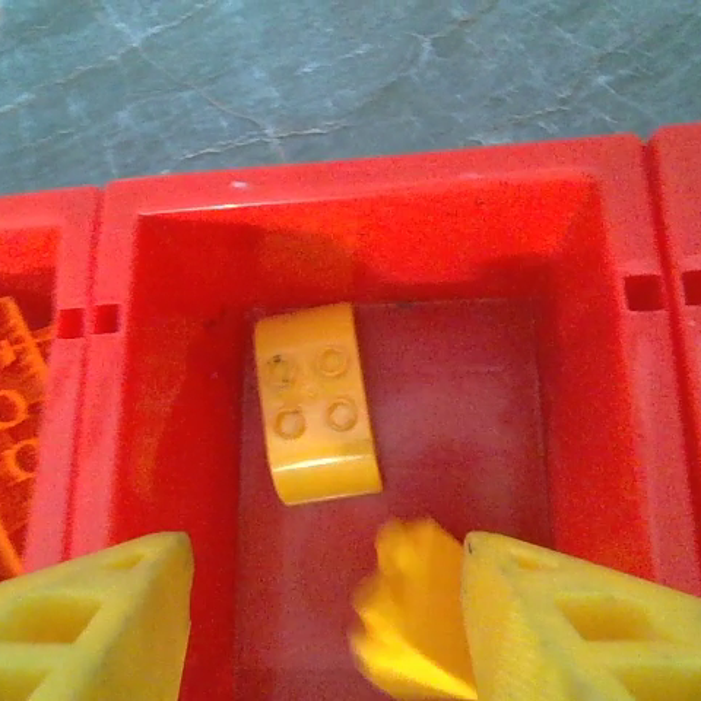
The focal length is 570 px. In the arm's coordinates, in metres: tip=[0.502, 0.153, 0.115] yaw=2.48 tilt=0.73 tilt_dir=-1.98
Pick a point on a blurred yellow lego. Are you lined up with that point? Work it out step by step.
Blurred yellow lego: pixel (415, 606)
Where the gripper would land, going straight down: (377, 533)
Gap right in the image ≈ 0.010 m
Gap up in the image ≈ -0.016 m
Image right, in the arm's axes = (cos(yaw), sin(yaw)) = (cos(2.48), sin(2.48)) = (-0.789, 0.614)
Image up, in the arm's axes = (-sin(yaw), cos(yaw)) = (-0.614, -0.789)
Move = gap right × image right + gap up × image up = 0.010 × (-0.789, 0.614) + (-0.016) × (-0.614, -0.789) = (0.002, 0.019) m
Goal = tip + move = (0.502, 0.153) + (0.002, 0.019) = (0.504, 0.172) m
Distance to move = √(0.002² + 0.019²) = 0.019 m
Lined up (within 0.02 m)? 0.019 < 0.02, so yes
